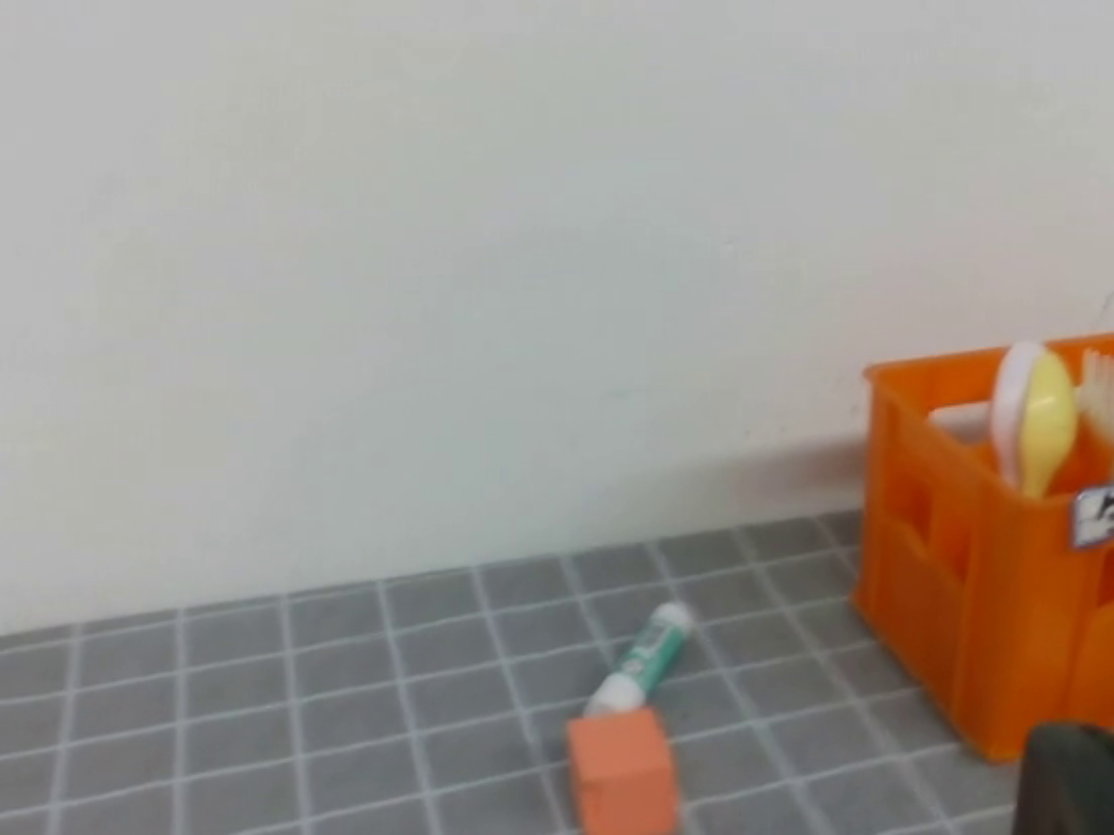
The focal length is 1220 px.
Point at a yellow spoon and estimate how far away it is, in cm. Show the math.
Position in the image: (1046, 434)
Endpoints: (1022, 423), (1076, 423)
Apparent span = 1076 - 1022 = 54 px
Real span ≈ 2.3 cm
Depth = focal length · real span / apparent span = 1220 · 2.3 / 54 = 52.0 cm
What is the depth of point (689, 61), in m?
0.58
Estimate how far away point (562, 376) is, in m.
0.64
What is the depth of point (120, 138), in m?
0.54
